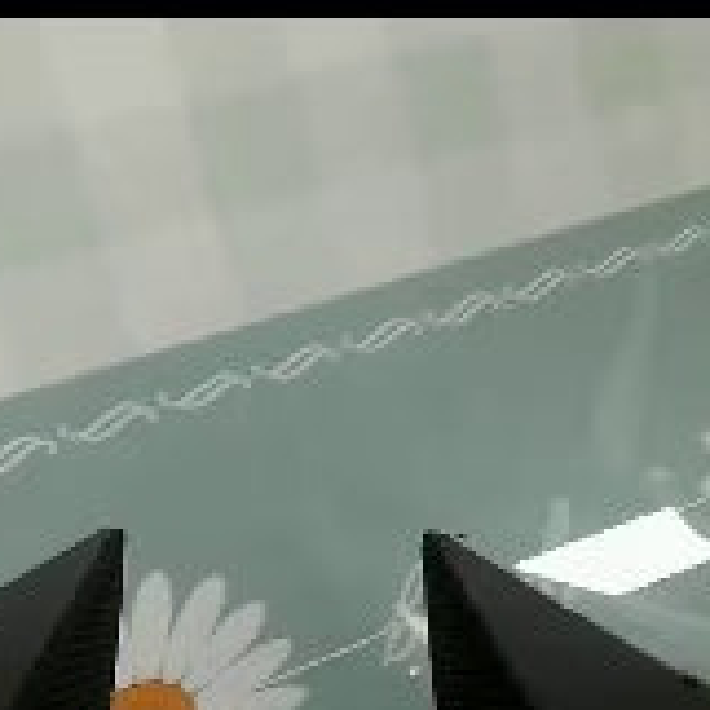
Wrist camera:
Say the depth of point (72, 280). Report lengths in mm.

330 millimetres.

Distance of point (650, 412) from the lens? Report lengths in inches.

17.2 inches.

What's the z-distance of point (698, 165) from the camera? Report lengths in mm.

438 millimetres.

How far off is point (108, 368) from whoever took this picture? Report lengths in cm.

33.8 centimetres.

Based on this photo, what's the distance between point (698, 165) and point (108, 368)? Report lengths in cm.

25.2 centimetres.

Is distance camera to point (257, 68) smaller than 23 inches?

Yes.

